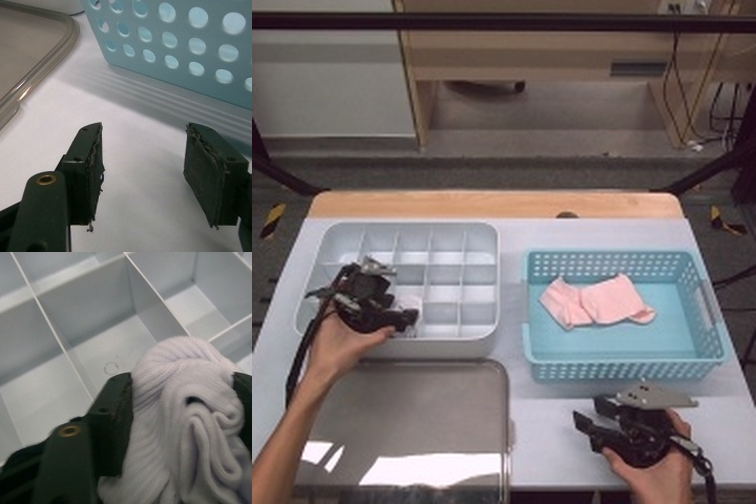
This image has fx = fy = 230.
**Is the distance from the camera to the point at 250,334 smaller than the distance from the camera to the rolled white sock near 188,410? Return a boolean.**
False

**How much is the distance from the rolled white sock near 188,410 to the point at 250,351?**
Approx. 120mm

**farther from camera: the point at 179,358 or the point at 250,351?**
The point at 250,351

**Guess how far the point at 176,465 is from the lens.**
Approx. 78mm

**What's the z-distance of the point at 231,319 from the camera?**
Approx. 176mm

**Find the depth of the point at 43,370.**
Approx. 185mm

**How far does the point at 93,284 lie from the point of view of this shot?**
Approx. 153mm

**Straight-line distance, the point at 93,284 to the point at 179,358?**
Approx. 90mm

